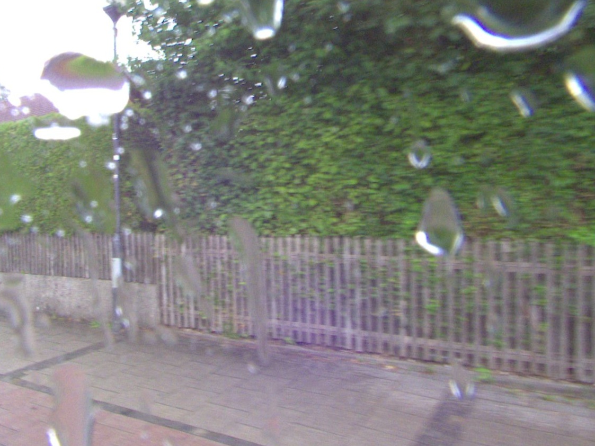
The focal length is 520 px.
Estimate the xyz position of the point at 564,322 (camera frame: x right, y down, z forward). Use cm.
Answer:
(207, 75, 442)

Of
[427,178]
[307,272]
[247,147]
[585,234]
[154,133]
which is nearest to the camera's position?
[585,234]

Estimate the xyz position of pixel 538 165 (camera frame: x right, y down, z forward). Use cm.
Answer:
(177, -41, 416)

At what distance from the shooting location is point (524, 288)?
4.19 meters

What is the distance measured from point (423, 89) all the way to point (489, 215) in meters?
1.11

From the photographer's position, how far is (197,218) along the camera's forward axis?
5.53m

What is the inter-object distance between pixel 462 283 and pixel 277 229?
74.9 inches

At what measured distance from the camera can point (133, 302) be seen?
5933 millimetres

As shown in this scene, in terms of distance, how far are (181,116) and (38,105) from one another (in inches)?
342

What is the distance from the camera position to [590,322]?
13.1 ft

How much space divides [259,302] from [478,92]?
262cm

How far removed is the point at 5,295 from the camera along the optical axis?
23.5 ft

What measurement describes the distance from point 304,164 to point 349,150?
0.49 metres

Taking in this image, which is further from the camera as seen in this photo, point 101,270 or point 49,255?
point 49,255

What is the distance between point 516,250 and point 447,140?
102cm

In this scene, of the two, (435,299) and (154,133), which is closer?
(435,299)

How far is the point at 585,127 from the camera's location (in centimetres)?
404

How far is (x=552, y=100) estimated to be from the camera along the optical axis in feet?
13.7

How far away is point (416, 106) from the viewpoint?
444 centimetres

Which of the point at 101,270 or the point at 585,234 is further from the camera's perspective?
the point at 101,270

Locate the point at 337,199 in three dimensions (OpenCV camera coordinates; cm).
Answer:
(35, -21, 493)

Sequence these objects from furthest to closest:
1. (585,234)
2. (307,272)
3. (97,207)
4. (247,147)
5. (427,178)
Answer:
(97,207) > (247,147) > (307,272) > (427,178) > (585,234)

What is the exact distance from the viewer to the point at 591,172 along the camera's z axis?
13.6 ft
